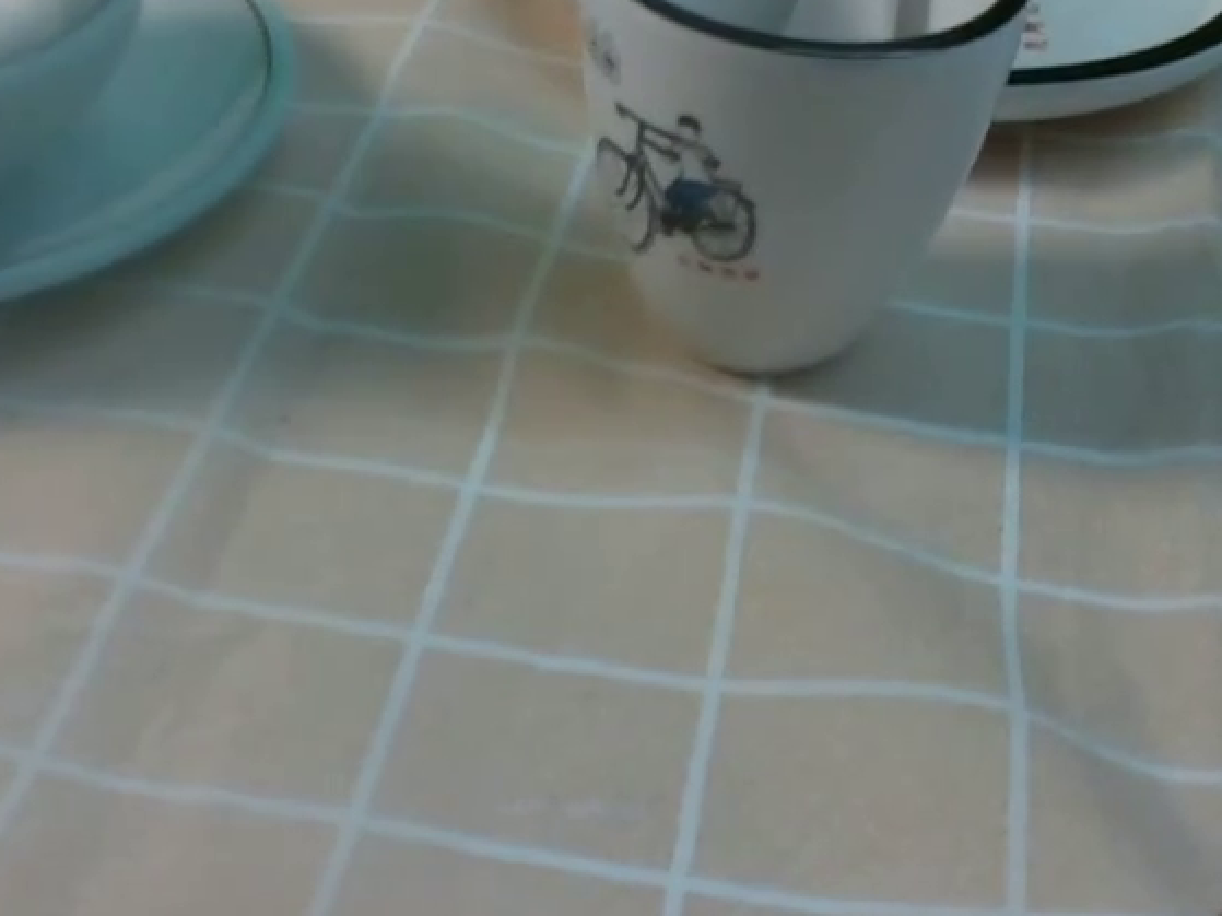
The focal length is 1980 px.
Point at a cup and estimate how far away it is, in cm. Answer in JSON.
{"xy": [783, 143], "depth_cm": 32.9}
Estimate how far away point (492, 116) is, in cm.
44.4
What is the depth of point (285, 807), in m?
0.290
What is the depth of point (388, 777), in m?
0.296
